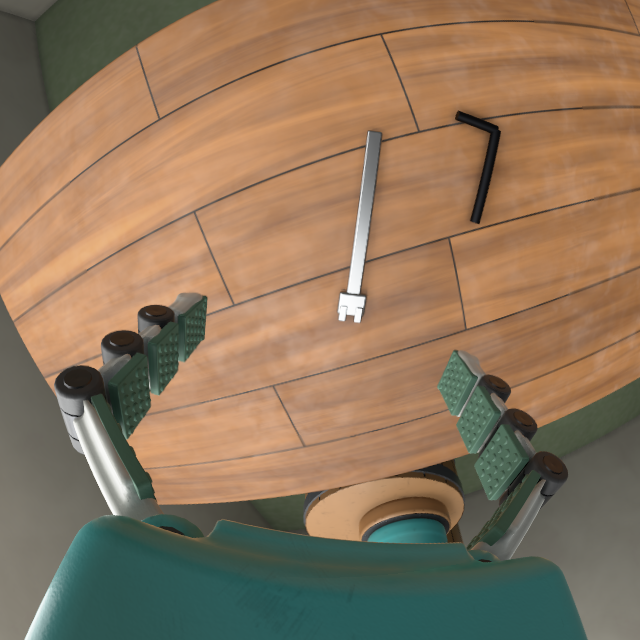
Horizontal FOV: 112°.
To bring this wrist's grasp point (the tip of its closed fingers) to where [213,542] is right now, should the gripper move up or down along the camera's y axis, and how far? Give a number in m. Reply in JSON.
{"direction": "down", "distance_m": 0.021}

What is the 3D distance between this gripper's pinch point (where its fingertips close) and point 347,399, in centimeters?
29.8

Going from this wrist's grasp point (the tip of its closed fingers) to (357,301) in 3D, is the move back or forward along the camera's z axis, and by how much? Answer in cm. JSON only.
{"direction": "forward", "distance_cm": 21.6}

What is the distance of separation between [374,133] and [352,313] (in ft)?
0.652

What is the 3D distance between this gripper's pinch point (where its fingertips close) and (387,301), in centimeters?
23.6

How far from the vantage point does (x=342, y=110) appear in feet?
0.945

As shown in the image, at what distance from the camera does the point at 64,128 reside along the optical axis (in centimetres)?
28.6

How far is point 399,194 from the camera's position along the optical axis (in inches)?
12.67

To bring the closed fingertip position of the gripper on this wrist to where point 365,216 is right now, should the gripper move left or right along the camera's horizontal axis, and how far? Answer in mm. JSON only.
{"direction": "right", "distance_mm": 43}

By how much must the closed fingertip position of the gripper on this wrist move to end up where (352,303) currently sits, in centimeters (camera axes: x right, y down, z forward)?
(3.2, -3.0, 21.7)

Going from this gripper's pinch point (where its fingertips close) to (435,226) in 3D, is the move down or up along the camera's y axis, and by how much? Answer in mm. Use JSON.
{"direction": "up", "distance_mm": 113}

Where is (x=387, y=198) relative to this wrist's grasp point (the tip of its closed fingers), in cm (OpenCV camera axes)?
(6.7, -13.9, 17.5)

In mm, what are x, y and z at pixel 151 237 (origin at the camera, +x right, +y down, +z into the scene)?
(-201, -98, 348)

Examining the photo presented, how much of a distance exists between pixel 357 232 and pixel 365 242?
0.54 inches

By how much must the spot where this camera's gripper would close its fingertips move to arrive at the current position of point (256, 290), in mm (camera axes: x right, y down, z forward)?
(-77, -45, 222)

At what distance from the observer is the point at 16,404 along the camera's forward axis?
632mm

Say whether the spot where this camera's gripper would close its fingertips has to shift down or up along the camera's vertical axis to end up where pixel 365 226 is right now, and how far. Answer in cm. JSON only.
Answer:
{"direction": "up", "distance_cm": 10.9}

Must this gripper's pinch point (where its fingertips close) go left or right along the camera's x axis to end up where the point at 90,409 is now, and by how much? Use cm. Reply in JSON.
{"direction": "left", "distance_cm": 6.1}

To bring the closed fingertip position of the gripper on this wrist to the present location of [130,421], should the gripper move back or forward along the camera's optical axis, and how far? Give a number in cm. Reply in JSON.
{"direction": "back", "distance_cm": 6.5}
